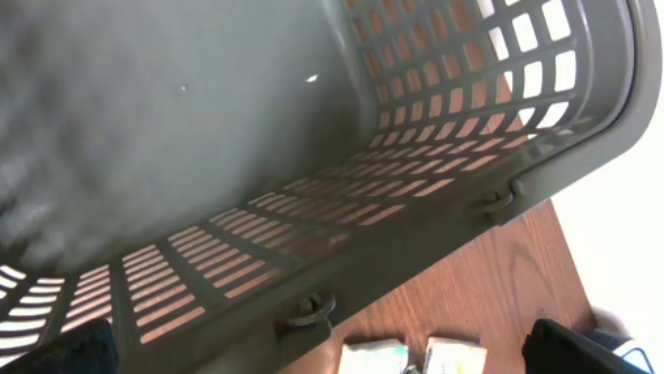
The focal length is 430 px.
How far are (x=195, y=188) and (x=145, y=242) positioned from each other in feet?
0.20

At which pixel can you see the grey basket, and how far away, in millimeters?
(222, 128), 392 millimeters

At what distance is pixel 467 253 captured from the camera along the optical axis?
556 mm

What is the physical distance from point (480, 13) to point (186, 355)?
306 millimetres

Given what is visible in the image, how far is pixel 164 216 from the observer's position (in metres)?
0.36

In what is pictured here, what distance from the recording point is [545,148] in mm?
222

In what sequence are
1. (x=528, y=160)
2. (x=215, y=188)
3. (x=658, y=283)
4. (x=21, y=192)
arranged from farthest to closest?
1. (x=658, y=283)
2. (x=215, y=188)
3. (x=21, y=192)
4. (x=528, y=160)

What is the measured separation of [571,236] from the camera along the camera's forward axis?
63.4 centimetres

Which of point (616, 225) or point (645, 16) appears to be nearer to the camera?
point (645, 16)

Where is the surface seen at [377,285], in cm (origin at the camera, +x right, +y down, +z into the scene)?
(1.7, 3.9, 16.7)

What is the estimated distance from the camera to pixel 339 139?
0.45 metres

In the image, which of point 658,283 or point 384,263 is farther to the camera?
point 658,283

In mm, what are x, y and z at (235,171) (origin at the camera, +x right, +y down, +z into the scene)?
(-91, -14, 396)

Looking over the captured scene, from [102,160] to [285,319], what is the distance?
0.881 ft

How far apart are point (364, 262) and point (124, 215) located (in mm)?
264

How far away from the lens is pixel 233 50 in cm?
40.0

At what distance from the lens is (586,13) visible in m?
0.25

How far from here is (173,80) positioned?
373 millimetres
